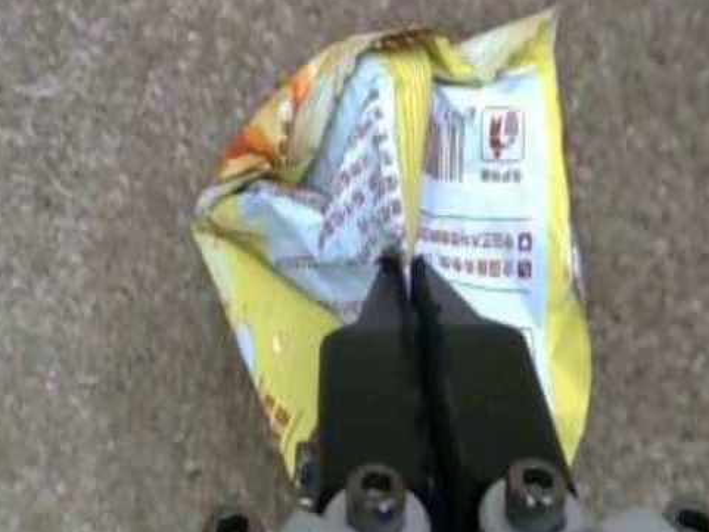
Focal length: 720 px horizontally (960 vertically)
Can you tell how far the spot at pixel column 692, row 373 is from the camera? 5.2 inches.
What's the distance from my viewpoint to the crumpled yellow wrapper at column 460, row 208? 5.4 inches.
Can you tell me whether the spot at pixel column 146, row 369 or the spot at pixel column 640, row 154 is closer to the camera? The spot at pixel column 640, row 154.
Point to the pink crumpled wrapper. I can't see the pink crumpled wrapper here.
